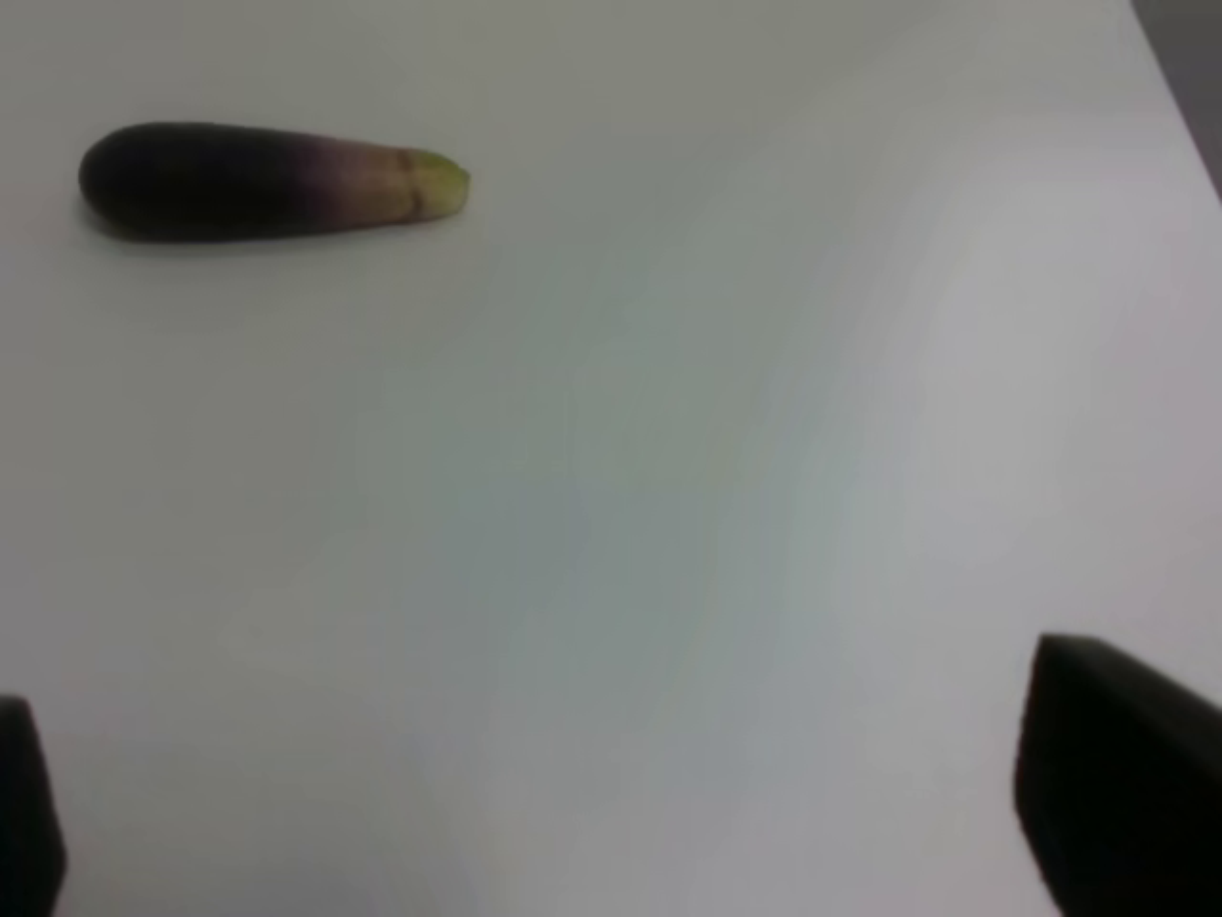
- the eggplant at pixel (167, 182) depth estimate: 47 centimetres
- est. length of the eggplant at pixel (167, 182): 15 centimetres
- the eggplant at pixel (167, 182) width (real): 4 centimetres
